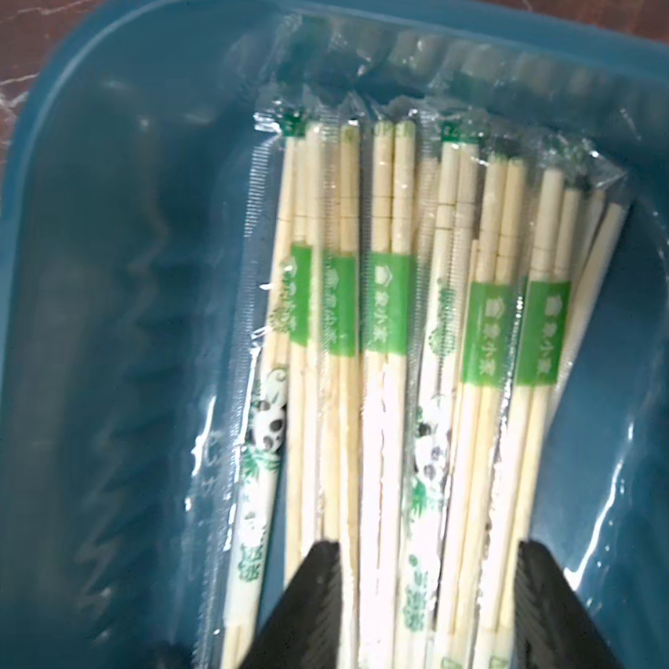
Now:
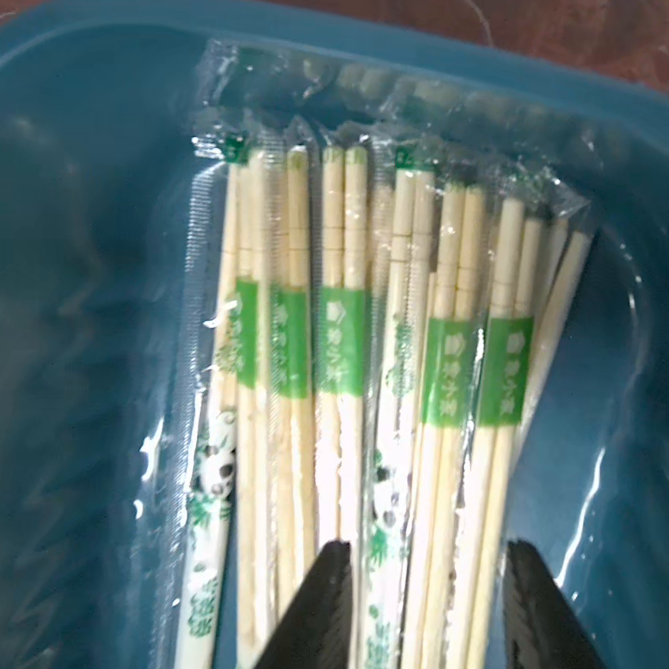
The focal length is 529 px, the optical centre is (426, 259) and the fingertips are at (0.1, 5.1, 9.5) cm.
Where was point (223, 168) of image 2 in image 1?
[280, 141]
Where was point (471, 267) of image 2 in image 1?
[512, 235]
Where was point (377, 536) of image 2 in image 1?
[417, 488]
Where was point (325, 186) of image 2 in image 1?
[375, 157]
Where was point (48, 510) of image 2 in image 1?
[112, 457]
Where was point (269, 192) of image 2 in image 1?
[324, 163]
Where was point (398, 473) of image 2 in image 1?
[438, 429]
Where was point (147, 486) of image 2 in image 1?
[203, 438]
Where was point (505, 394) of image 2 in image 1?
[542, 355]
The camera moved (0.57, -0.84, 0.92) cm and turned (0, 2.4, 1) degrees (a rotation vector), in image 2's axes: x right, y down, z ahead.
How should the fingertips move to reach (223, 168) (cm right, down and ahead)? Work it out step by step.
Match in image 1: (280, 141)
Lens distortion: small
With the camera's turn undone = (280, 141) rotated by (0, -2.4, -1) degrees = (254, 142)
Parallax in x = 254 - 223 = 31 px
Pixels from centre = 254 - 426 = -172 px
Depth = (focal length * move right - pixels from centre * move ahead) / parallax = (529 * 0.57 - (-172) * 0.92) / 31 = (301.53 - (-158.24)) / 31 = 459.77 / 31 = 14.8 cm
Right of the camera = (x - centre x) * depth / focal length = (223 - 426) * 14.8 / 529 = -5.7 cm
Down from the camera = (y - centre y) * depth / focal length = (168 - 259) * 14.8 / 529 = -2.5 cm
From the fingertips = (right, down, depth) - fingertips = (-5.7, -2.5, 14.8) - (0.1, 5.1, 9.5) = (-5.8, -7.6, 5.3) cm
Between the fingers? no
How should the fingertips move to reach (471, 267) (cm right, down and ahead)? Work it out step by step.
Match in image 1: (512, 235)
Lens distortion: small
With the camera's turn undone = (512, 235) rotated by (0, -2.4, -1) degrees = (489, 234)
Parallax in y = 234 - 267 = -33 px
Pixels from centre = 234 - 259 = -25 px
Depth = (focal length * move down - pixels from centre * move ahead) / parallax = (529 * (-0.84) - (-25) * 0.92) / (-33) = (-444.36 - (-23)) / (-33) = -421.36 / (-33) = 12.8 cm
Right of the camera = (x - centre x) * depth / focal length = (471 - 426) * 12.8 / 529 = 1.1 cm
Down from the camera = (y - centre y) * depth / focal length = (267 - 259) * 12.8 / 529 = 0.2 cm
From the fingertips = (right, down, depth) - fingertips = (1.1, 0.2, 12.8) - (0.1, 5.1, 9.5) = (1.0, -4.9, 3.3) cm
Between the fingers? no
